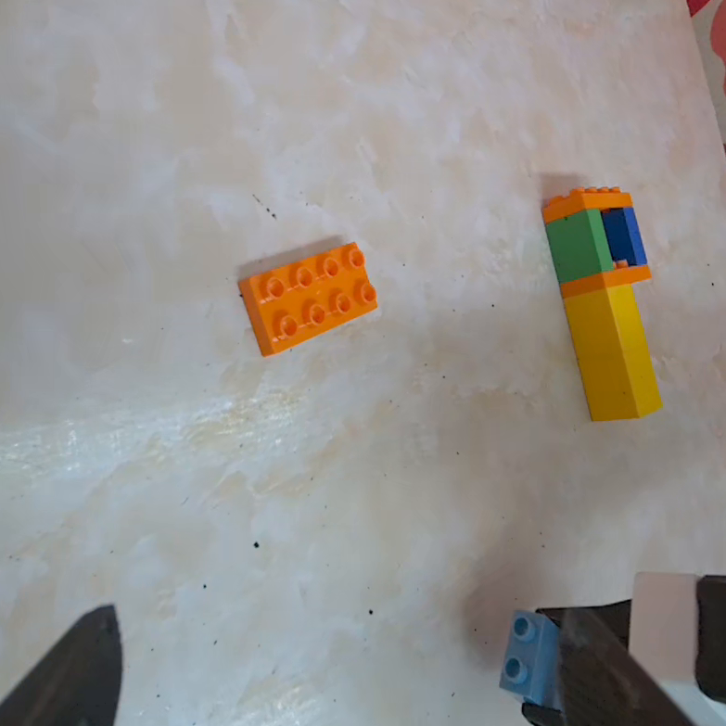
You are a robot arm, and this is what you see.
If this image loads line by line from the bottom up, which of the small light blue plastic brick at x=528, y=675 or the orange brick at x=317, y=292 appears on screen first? the small light blue plastic brick
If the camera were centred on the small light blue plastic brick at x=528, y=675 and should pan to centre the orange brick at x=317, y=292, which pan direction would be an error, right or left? right
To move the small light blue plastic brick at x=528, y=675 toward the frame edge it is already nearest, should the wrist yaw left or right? left
